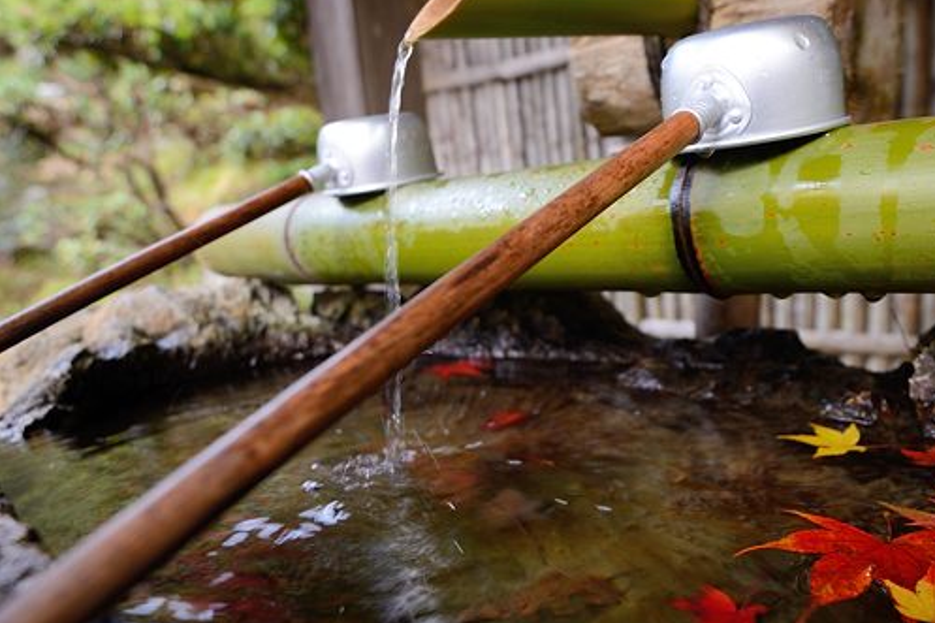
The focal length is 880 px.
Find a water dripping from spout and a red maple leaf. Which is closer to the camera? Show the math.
Water dripping from spout: pixel (390, 258), depth ≈ 56.7 cm
Red maple leaf: pixel (870, 559), depth ≈ 33.7 cm
Depths: 33.7 < 56.7
Answer: red maple leaf
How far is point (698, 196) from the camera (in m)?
0.448
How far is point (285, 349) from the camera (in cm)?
73.5
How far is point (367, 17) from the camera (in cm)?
76.4
